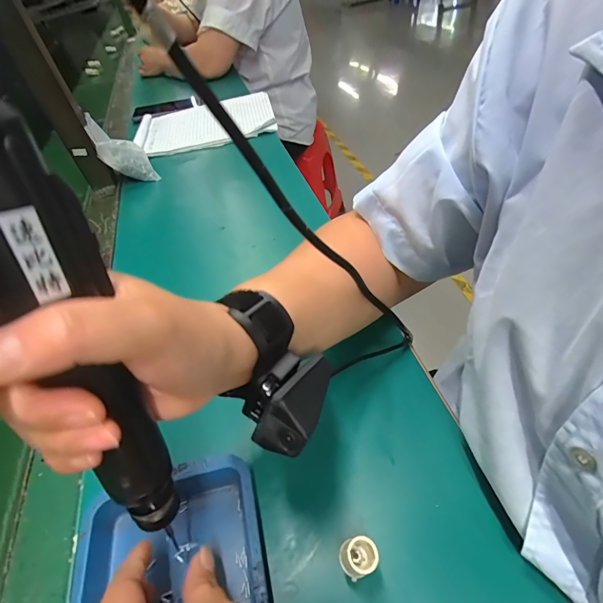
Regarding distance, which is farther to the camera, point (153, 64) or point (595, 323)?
point (153, 64)

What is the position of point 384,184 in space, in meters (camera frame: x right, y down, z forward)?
(0.067, -0.095, 0.301)

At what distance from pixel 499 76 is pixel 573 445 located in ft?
0.66

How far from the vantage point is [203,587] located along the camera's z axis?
0.655ft

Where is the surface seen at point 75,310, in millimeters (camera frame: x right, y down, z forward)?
(-75, 3, 123)

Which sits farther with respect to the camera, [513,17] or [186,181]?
[186,181]

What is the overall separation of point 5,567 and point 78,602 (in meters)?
0.10

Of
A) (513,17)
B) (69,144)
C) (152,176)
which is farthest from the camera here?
(152,176)

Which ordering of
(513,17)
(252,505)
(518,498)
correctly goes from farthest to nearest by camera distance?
(252,505) > (518,498) > (513,17)

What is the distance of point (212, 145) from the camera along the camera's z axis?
2.392 ft

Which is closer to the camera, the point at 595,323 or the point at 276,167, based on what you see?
the point at 595,323

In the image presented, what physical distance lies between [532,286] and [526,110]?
0.11 metres

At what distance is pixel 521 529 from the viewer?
22.6 cm

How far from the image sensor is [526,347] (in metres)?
0.20

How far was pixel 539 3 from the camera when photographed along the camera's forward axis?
0.672ft

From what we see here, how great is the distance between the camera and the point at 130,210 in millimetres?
628

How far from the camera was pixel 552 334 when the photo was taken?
0.19m

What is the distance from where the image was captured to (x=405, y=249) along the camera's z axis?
0.31m

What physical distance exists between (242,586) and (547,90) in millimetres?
348

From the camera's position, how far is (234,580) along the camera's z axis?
0.809 feet

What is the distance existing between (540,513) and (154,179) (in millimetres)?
688

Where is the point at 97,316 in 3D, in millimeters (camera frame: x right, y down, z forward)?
(-69, 5, 126)

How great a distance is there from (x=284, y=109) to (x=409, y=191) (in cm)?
104.5
